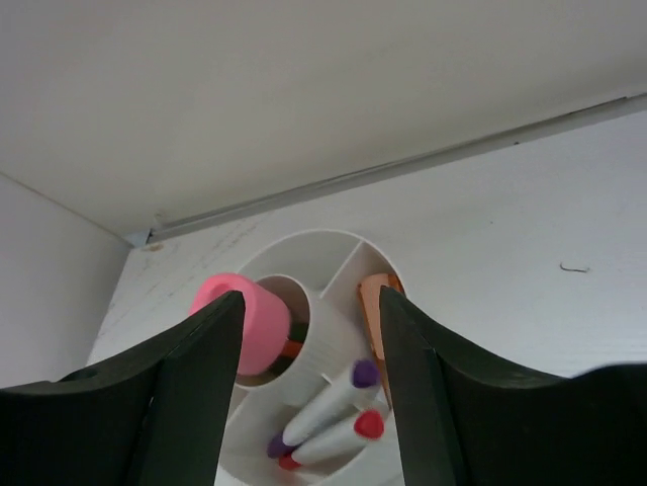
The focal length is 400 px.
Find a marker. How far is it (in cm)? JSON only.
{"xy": [360, 377], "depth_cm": 18.0}
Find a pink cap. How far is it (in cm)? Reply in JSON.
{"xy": [266, 326], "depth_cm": 18.6}
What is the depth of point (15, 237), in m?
0.487
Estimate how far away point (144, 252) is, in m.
0.539
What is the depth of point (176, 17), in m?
0.293
